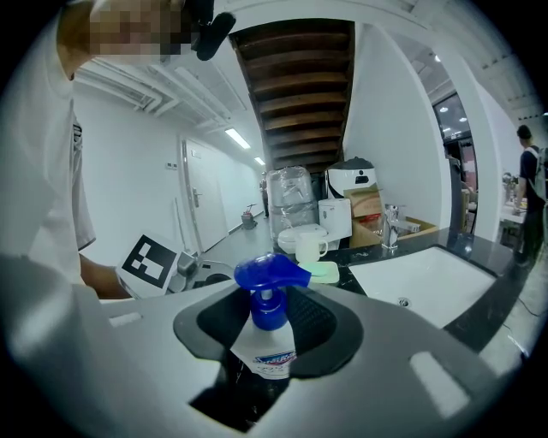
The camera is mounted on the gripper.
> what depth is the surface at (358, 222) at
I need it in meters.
It's roughly 0.992 meters from the lens.
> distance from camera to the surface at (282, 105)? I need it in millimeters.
Approximately 1356 millimeters.
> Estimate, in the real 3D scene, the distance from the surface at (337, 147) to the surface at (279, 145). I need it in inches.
Best guess: 39.4 inches.
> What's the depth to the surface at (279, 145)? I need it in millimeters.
Close to 2030 millimeters.
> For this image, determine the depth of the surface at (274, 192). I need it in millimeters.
Around 1474 millimeters.
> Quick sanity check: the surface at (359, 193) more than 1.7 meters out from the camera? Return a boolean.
false
